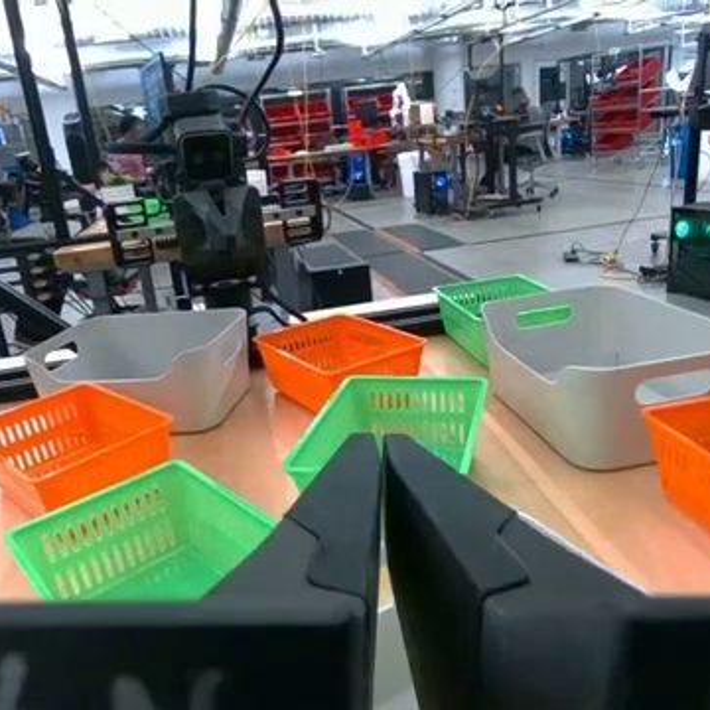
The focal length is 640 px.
**Question:** Which way should the gripper move sideways to get away from the green basket at 146,541, left or right?
**Answer:** right

**Question:** Is the gripper's fingertip position short of the green basket at 146,541 after moving 400 mm forward? Write 1 for yes and 0 for no.
**Answer:** 0

